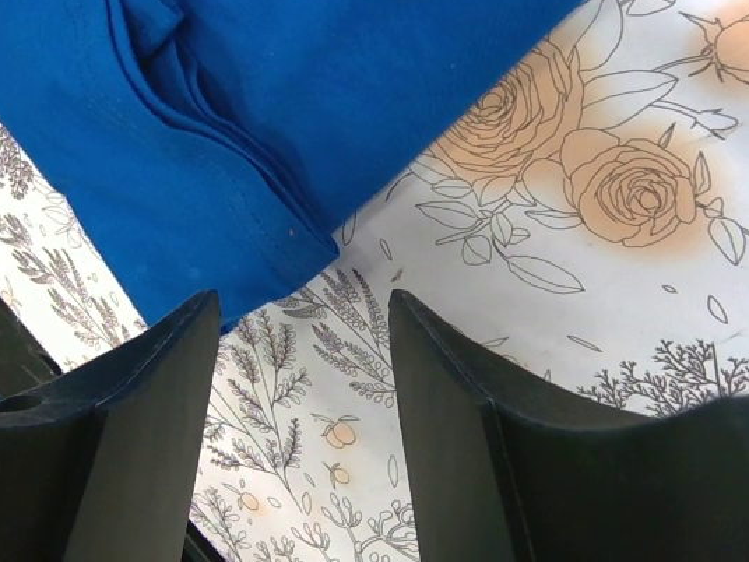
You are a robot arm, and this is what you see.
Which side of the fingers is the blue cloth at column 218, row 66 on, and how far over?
Just about 2.6 cm left.
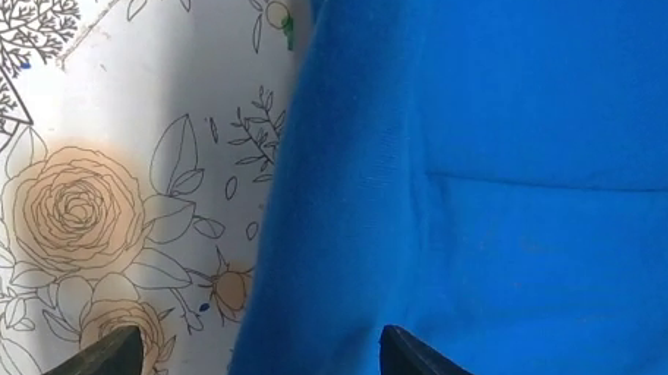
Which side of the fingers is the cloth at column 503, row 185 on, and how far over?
Just about 8.9 cm right.
